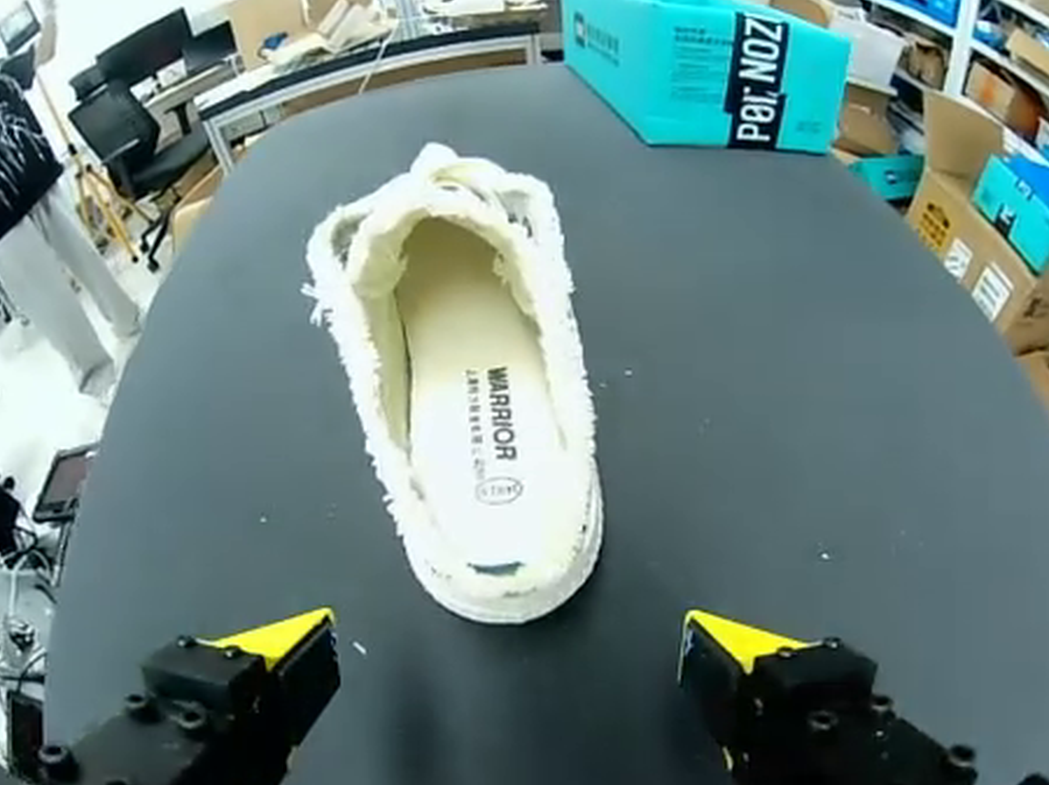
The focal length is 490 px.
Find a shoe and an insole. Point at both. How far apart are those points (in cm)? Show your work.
Shoe: at (479, 348), depth ≈ 21.6 cm
Insole: at (488, 478), depth ≈ 18.9 cm
Offset across the image ≈ 5.6 cm
Depth offset = 21.6 - 18.9 = 2.7 cm
Distance = √(offset across the image² + depth offset²) = √(5.6² + 2.7²) = 6.2 cm
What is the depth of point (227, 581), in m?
0.20
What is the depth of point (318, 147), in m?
0.47
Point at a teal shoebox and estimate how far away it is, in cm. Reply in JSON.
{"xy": [700, 68], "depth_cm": 31.2}
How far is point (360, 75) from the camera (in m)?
1.02
